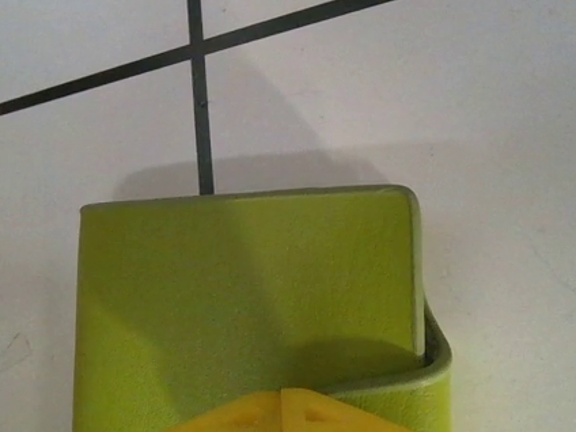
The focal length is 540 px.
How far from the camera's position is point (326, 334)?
0.091m

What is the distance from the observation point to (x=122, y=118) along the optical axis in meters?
0.126

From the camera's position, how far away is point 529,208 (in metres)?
0.093

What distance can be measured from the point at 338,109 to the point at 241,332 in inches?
1.86

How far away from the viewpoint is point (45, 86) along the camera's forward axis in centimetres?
13.7

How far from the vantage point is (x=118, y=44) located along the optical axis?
0.129 metres

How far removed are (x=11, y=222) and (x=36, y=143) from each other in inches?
0.85

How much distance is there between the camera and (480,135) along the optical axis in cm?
9.7

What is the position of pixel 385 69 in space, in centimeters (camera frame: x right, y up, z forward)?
(1.9, 2.8, 10.4)

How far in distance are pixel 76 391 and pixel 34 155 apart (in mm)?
63

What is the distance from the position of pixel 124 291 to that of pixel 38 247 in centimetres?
4.2

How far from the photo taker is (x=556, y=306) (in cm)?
9.0

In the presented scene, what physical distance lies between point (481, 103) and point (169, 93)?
0.067 m

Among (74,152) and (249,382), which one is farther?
(74,152)

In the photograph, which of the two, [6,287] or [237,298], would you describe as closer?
[237,298]

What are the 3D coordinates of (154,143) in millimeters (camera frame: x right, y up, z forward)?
(-31, 17, 123)

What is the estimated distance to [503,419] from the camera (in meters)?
0.092

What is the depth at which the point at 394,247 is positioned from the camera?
89mm

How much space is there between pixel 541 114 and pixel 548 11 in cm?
1.8

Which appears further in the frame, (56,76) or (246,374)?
(56,76)

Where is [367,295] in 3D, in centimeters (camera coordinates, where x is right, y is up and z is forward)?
(1.3, -1.3, 9.0)
